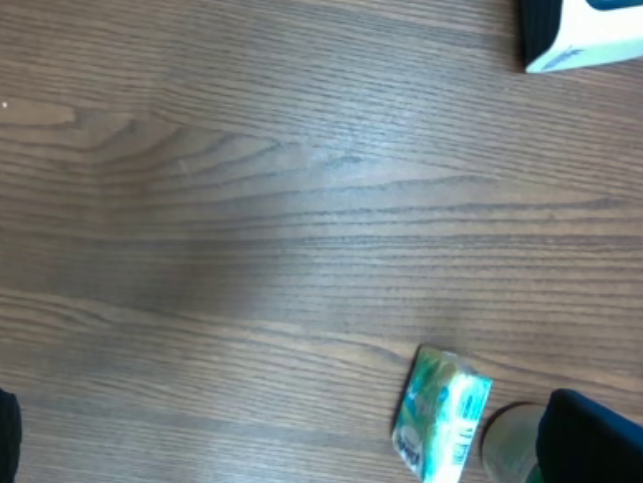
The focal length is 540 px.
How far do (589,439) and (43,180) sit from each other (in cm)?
33.7

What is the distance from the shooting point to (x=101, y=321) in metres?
0.349

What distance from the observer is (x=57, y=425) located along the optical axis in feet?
1.161

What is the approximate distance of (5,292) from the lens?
33.7 cm

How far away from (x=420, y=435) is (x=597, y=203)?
0.200m

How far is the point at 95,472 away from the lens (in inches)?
14.26

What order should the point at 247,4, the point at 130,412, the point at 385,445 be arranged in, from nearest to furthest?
1. the point at 247,4
2. the point at 130,412
3. the point at 385,445

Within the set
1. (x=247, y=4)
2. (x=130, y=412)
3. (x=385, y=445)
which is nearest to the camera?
(x=247, y=4)

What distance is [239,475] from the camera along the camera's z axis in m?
0.377

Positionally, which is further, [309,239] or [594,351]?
[594,351]

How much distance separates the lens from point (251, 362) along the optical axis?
36.7 centimetres

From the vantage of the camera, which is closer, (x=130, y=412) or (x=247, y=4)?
(x=247, y=4)

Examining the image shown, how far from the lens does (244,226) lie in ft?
1.163

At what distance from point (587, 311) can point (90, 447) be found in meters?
0.358

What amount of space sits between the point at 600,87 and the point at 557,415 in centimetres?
34.5

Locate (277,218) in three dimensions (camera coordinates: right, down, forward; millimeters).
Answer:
(-30, -16, 357)

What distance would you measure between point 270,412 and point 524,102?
0.891ft

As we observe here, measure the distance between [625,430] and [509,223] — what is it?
31.3cm

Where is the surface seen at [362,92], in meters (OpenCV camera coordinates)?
(0.026, -0.098, 0.354)

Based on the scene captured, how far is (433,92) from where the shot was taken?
0.361 m

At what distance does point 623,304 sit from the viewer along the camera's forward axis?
1.312 feet

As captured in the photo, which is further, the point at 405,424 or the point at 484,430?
the point at 484,430

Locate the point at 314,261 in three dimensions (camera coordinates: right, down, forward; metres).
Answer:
(-0.006, 0.013, 0.364)
